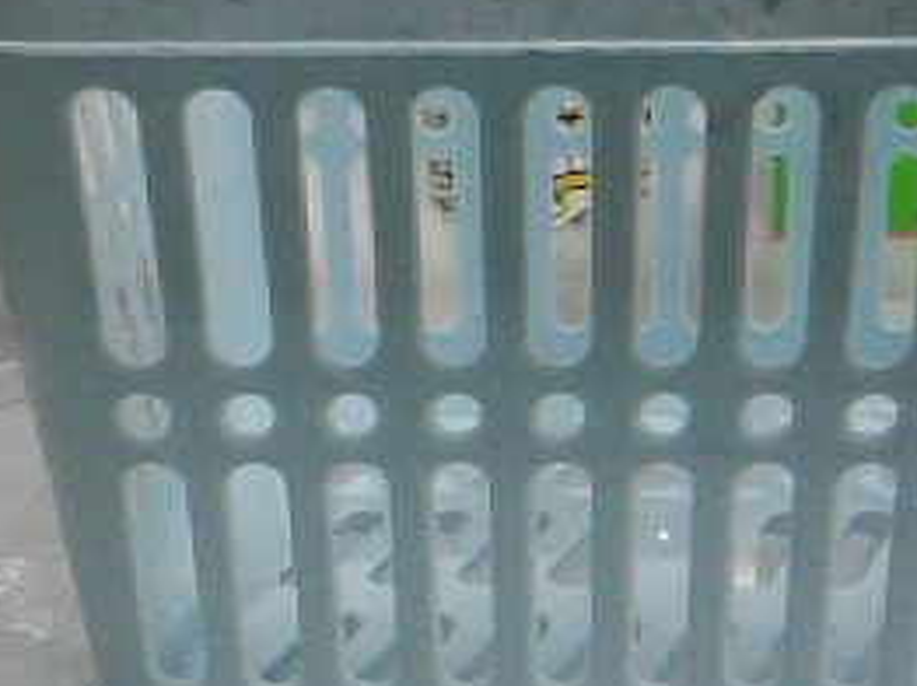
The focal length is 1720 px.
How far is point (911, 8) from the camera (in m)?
0.26
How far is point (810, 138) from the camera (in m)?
0.29
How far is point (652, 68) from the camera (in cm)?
28.4
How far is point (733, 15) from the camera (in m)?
0.26
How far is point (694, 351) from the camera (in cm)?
30.8
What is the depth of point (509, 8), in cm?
26.1
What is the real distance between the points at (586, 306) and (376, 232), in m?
0.04
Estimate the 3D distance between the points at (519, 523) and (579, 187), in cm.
7.0
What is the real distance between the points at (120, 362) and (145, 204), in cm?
3.3
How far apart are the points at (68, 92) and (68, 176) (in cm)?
1.6
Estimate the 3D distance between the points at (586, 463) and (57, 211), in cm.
10.4
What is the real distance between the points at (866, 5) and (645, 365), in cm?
8.2
